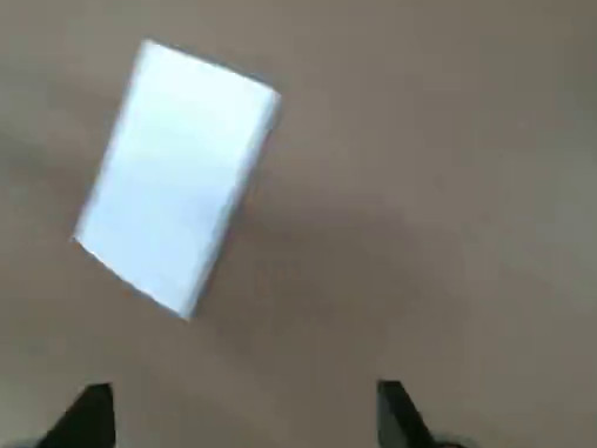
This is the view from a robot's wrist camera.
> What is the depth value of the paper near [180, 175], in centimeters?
I'd say 40.9 centimeters.
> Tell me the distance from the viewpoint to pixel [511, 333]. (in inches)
It's about 13.0 inches away.
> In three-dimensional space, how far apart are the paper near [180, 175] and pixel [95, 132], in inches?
My estimate is 4.1 inches.
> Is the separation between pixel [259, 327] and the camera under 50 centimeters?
yes
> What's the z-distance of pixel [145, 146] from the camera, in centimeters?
Maybe 41.8 centimeters.
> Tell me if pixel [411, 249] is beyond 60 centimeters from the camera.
no
